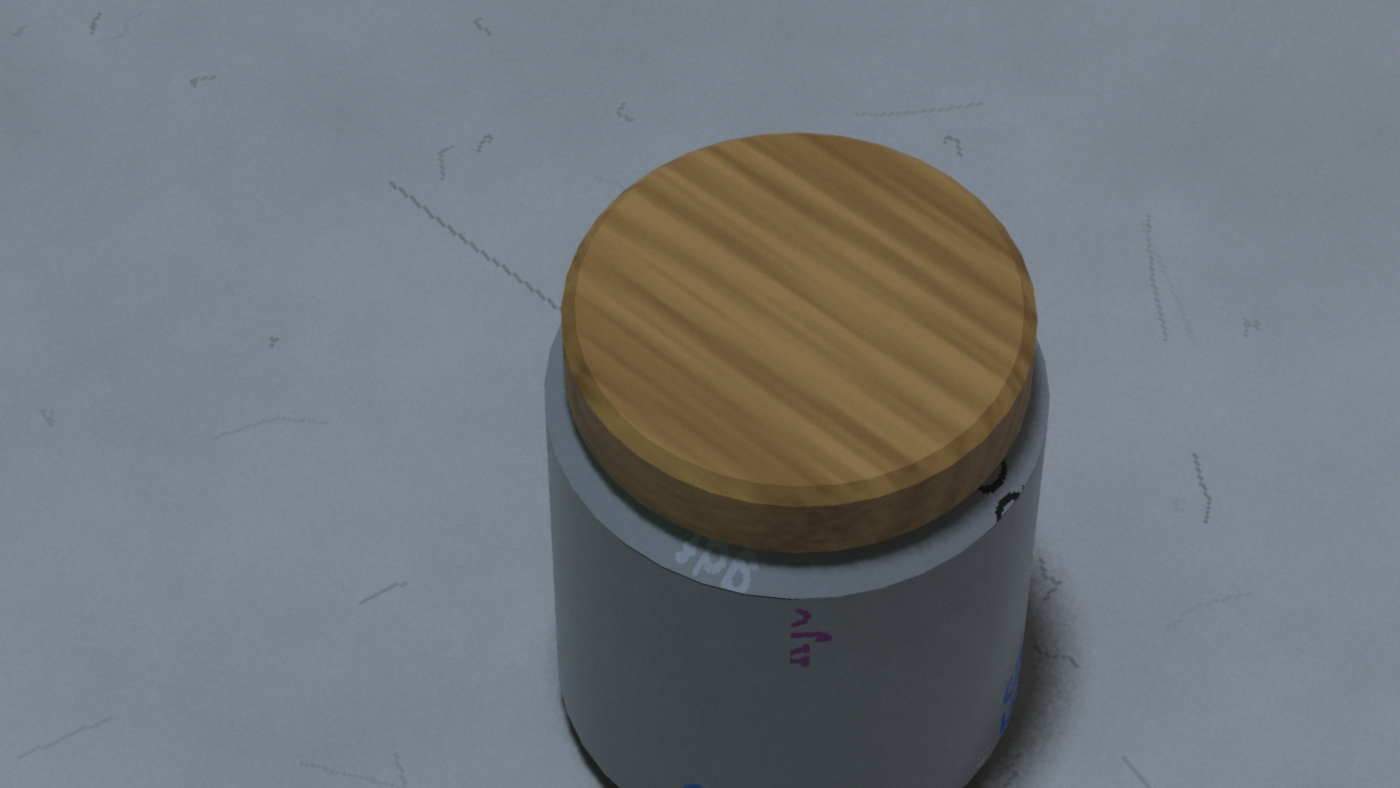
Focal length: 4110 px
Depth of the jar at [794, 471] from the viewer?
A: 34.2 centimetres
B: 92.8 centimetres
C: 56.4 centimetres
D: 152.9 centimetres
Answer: C
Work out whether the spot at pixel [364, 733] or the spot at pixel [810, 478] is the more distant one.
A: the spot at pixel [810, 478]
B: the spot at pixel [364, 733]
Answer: B
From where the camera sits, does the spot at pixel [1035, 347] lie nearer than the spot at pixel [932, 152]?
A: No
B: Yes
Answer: B
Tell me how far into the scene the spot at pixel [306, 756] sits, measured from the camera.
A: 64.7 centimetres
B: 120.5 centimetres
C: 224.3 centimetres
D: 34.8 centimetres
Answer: A
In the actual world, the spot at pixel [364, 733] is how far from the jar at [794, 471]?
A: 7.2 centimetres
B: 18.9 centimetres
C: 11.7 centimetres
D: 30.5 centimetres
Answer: C
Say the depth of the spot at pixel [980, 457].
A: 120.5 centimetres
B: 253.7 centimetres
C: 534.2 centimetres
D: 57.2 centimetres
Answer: D
